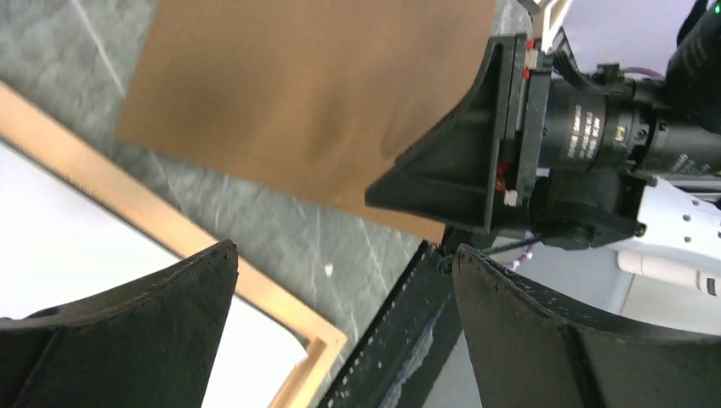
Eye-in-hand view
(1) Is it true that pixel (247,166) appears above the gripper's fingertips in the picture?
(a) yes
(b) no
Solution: (a)
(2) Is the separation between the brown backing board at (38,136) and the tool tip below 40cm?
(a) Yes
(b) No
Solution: (a)
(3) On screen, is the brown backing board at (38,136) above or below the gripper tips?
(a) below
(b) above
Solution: (b)
